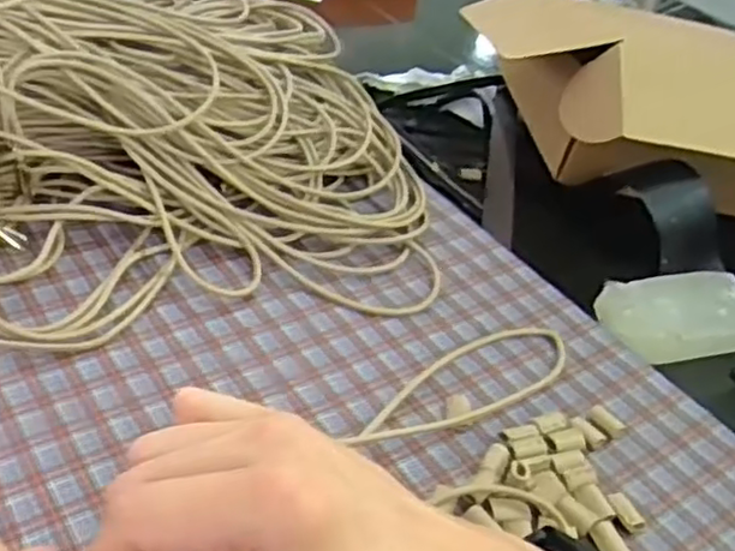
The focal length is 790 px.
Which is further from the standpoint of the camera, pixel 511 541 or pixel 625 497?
pixel 625 497

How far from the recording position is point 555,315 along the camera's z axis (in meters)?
0.539

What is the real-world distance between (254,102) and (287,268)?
13.5 centimetres

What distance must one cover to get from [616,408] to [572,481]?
7.9 centimetres

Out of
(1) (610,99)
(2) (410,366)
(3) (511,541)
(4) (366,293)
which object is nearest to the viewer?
(3) (511,541)

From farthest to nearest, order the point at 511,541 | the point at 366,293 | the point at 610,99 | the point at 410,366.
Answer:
the point at 610,99, the point at 366,293, the point at 410,366, the point at 511,541

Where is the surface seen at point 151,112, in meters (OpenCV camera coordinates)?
(-0.145, -0.110, 0.526)

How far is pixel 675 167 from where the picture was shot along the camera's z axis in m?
0.627

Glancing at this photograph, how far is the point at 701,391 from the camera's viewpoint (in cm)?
59.2

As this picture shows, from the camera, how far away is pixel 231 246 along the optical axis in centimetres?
54.1

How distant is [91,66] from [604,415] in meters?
0.392

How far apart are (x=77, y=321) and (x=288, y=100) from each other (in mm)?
237

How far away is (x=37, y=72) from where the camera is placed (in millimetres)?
503

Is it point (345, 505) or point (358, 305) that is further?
point (358, 305)

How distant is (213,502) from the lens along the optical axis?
0.223 metres

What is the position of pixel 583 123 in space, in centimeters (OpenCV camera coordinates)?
(16.2, -11.5, 61.6)

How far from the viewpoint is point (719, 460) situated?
18.00 inches

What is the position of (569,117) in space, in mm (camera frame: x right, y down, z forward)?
(156, -122, 629)

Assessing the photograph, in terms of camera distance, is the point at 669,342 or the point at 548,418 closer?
the point at 548,418

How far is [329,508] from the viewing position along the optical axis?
22.8 cm

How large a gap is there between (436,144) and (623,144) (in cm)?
19.4

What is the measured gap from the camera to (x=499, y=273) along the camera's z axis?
1.861ft

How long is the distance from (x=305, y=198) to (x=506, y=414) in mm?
214
